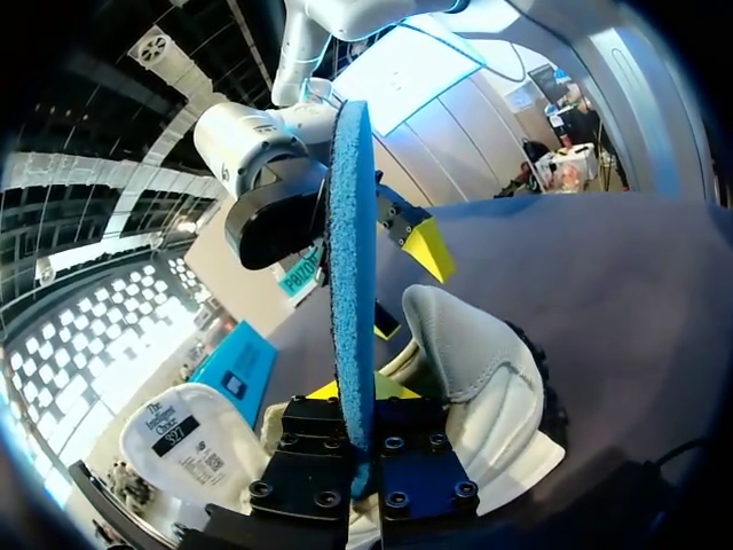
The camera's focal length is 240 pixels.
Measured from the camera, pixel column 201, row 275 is 2.270 m away.
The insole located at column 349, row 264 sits 0.053 m from the camera.
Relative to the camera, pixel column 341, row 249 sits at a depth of 0.053 m.
